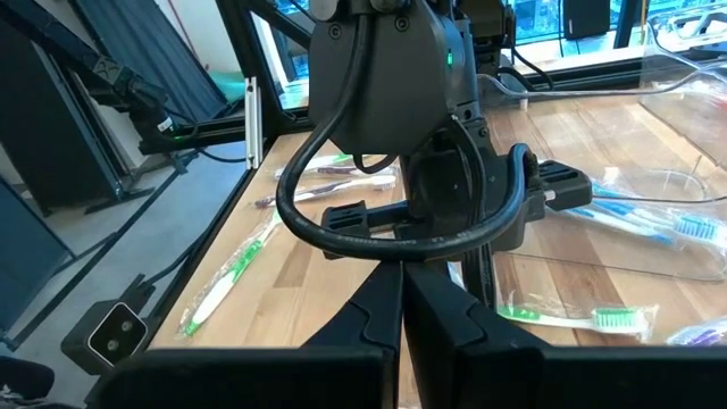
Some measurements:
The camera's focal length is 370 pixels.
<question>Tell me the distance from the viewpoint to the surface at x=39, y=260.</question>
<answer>Approximately 178.8 cm.</answer>
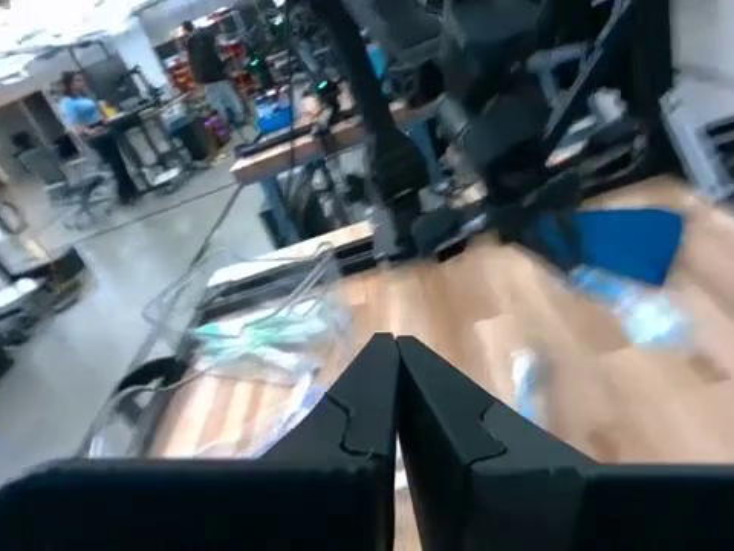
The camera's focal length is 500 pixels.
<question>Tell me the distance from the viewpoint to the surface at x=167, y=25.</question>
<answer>Approximately 486.0 cm.</answer>
